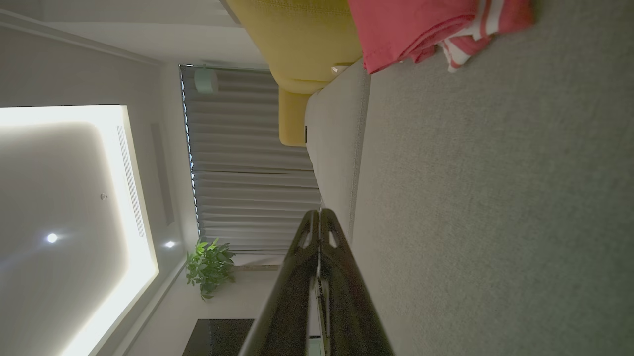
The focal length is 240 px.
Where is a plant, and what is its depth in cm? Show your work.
Location: (210, 263)
Endpoints: (187, 282), (231, 252)
Size in pixels = sqrt((231 - 187)^2 + (282 - 252)^2) = 53 px
Physical size: about 72.5 cm
Depth = focal length * physical size / size in pixels = 240 * 72.5 / 53 = 328.3 cm
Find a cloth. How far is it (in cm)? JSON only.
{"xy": [403, 26], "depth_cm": 17.4}
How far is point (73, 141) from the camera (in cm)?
206.7
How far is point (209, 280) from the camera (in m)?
3.31
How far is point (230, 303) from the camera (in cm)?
322.5
